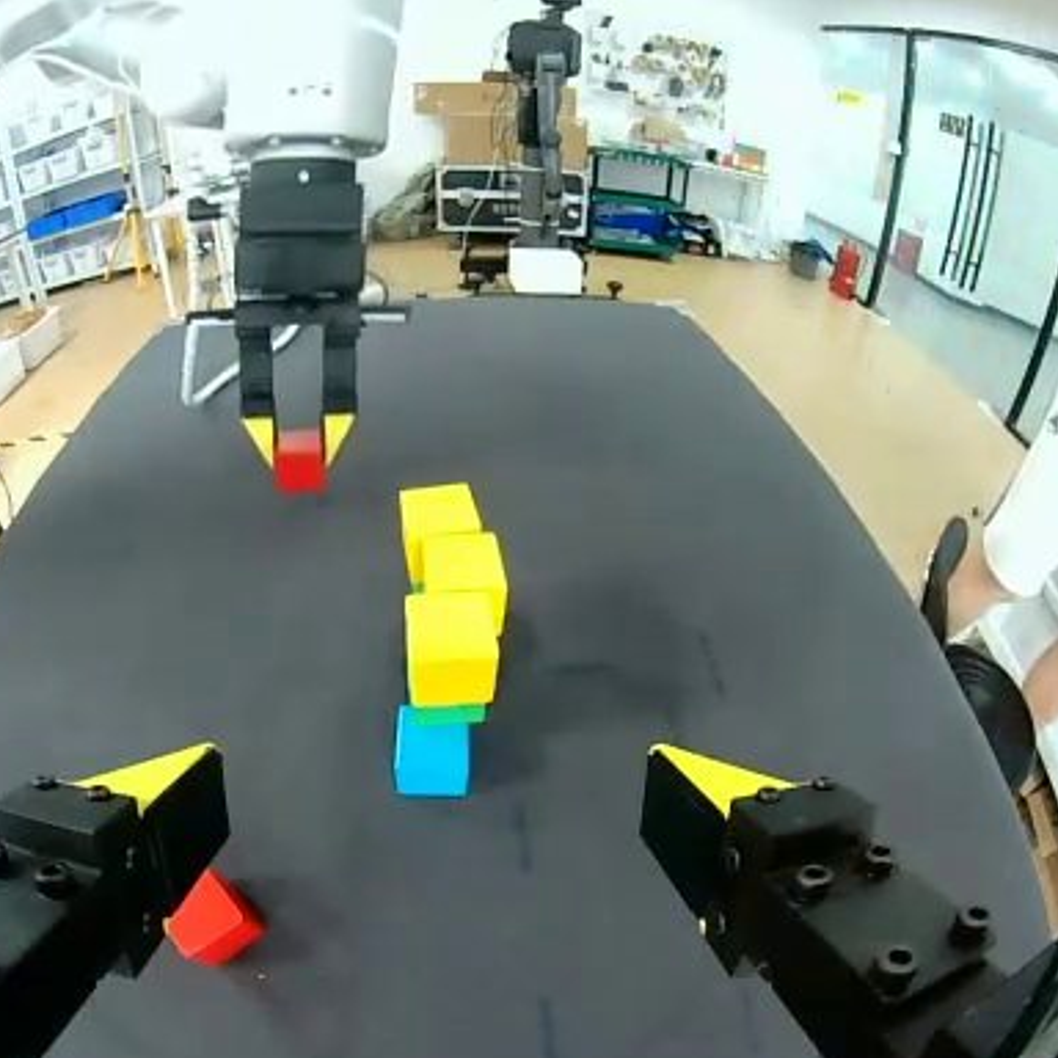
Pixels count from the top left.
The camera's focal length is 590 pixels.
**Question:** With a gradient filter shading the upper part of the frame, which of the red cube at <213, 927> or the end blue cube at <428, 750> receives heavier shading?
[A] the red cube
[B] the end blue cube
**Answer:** B

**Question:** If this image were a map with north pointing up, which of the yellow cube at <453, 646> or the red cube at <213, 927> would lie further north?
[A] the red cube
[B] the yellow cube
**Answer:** B

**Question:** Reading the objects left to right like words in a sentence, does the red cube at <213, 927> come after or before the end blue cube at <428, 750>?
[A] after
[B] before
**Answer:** B

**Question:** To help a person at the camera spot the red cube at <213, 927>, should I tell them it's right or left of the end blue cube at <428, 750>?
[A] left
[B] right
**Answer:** A

